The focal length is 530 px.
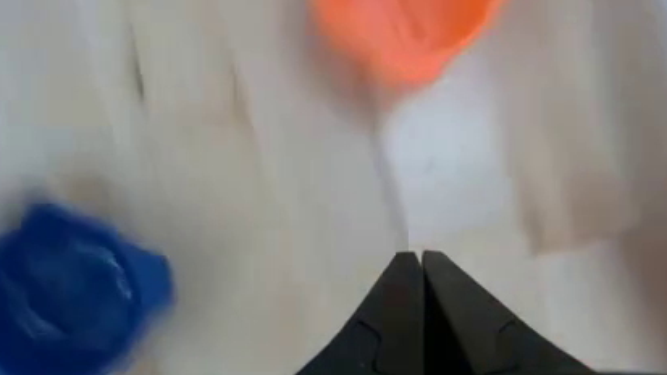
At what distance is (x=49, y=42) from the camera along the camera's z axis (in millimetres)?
172

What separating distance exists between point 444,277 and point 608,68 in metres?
0.140

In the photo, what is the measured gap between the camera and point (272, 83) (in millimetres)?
178

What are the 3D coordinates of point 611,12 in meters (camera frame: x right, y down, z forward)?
(0.103, -0.065, 0.187)

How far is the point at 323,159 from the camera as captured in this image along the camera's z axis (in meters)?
0.179

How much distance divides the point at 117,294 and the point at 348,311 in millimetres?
74

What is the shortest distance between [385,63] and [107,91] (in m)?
0.092

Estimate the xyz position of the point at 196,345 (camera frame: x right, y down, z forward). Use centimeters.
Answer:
(-4.5, 5.2, 17.5)

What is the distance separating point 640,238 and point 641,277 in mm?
14

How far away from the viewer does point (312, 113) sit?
0.585 ft

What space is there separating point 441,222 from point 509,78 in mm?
57

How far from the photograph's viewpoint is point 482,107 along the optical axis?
0.600ft

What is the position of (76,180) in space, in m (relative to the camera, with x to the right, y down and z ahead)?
(-0.083, -0.002, 0.173)

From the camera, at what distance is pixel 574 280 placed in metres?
0.185

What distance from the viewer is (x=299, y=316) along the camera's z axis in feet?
0.582

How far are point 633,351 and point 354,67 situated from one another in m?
0.145

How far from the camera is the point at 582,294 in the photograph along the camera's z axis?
18.5cm

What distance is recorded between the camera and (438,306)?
0.079 meters
